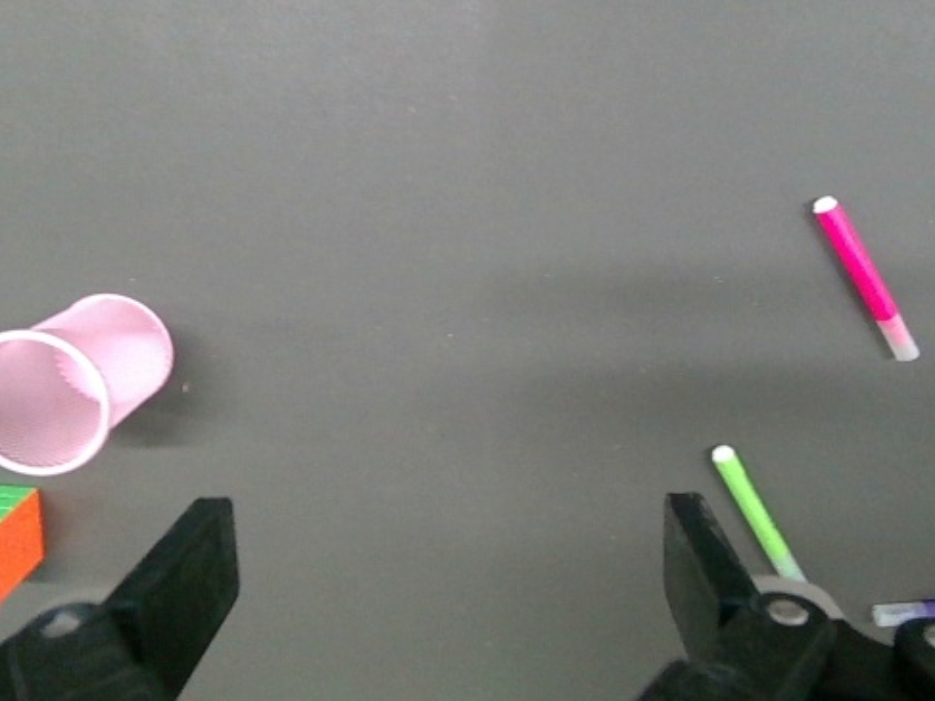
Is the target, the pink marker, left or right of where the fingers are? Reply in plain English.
Horizontally, the pink marker is offset from the gripper to the right.
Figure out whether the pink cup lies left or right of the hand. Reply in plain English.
To line up with the pink cup, the gripper must shift left.
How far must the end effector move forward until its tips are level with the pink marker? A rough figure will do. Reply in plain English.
Depth-wise, along the approach, the pink marker lies in front of the fingers by 343 millimetres.
